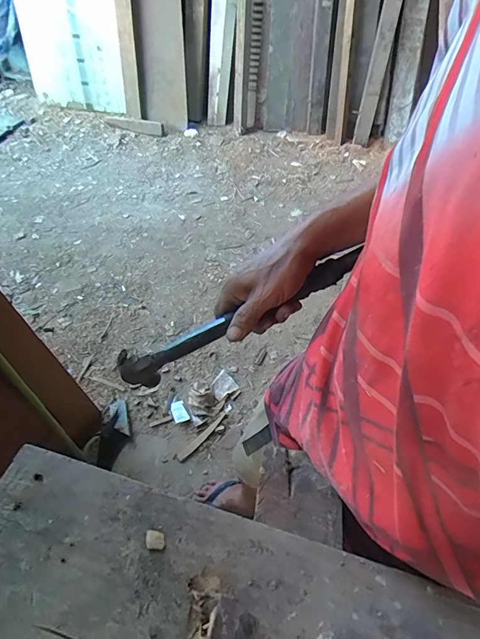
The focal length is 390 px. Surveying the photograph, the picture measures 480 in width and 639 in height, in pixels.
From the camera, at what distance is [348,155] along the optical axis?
7.218ft

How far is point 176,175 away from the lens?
7.096ft

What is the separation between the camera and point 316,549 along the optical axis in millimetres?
341

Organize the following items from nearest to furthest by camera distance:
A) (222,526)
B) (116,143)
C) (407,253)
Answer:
1. (407,253)
2. (222,526)
3. (116,143)

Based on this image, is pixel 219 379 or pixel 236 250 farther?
pixel 236 250

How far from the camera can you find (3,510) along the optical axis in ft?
1.181

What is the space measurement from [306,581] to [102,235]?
1791 mm

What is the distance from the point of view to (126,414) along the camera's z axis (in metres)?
1.319

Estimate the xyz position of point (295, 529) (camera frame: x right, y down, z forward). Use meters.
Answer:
(0.053, 0.201, 0.373)

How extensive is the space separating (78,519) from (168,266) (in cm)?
142.9

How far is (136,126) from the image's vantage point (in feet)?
8.438

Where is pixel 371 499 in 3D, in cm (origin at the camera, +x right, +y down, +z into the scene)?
(10.5, 14.4, 31.1)

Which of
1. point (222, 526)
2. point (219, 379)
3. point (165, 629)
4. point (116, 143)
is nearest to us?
point (165, 629)

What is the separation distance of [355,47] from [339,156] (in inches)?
20.83

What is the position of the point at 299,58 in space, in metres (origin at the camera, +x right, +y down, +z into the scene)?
(0.333, -1.475, 2.187)

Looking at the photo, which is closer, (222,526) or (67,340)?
(222,526)

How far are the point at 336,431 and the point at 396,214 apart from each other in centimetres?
19.1

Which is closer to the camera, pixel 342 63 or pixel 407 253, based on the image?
pixel 407 253

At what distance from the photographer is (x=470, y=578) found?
290 mm

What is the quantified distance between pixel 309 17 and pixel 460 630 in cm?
256.4

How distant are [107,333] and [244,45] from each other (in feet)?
6.103

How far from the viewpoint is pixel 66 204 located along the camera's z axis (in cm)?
204.8

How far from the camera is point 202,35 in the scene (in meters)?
2.308
